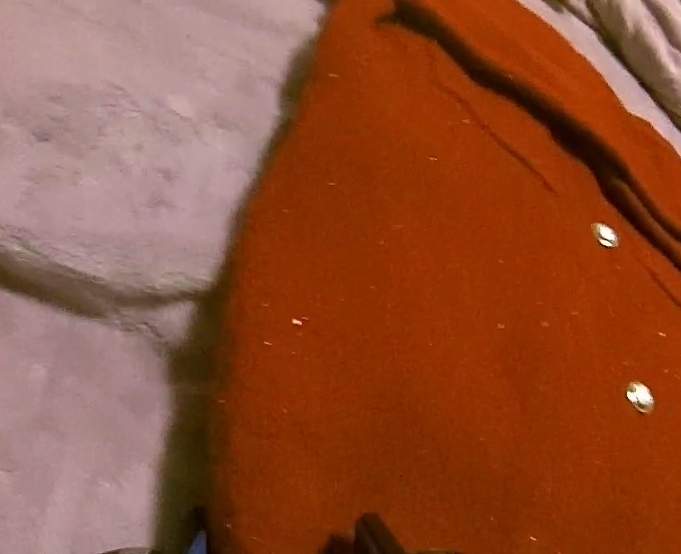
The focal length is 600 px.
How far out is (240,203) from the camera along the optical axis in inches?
8.04

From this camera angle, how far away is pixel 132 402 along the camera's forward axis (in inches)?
6.15

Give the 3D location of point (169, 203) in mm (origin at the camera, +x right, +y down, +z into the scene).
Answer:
(-53, -24, 185)

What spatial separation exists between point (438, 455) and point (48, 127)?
15.8cm

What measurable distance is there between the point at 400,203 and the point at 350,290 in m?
0.050

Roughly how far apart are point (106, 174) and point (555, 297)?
0.657 feet

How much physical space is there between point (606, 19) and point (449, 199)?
2.431ft

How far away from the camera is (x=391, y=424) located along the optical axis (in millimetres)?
172

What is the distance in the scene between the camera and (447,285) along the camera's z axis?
218 mm

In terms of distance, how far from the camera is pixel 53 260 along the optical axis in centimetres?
15.4

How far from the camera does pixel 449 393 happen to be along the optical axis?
0.632 feet

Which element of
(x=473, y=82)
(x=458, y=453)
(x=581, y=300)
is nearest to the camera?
(x=458, y=453)

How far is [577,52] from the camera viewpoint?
0.497 meters

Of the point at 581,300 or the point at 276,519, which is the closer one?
the point at 276,519

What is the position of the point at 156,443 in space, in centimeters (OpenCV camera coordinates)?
(-5.0, 4.4, 15.4)

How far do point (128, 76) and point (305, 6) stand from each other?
0.156 m

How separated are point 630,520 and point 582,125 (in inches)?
10.35

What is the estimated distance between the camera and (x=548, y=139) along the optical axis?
1.219ft

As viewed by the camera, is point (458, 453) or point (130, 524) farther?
point (458, 453)

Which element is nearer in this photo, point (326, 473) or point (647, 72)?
point (326, 473)

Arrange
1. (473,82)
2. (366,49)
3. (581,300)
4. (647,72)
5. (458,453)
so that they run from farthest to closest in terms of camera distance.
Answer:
(647,72)
(473,82)
(581,300)
(366,49)
(458,453)

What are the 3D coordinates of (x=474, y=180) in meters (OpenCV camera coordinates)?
(0.060, -0.044, 0.266)

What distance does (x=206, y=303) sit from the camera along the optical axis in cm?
18.3
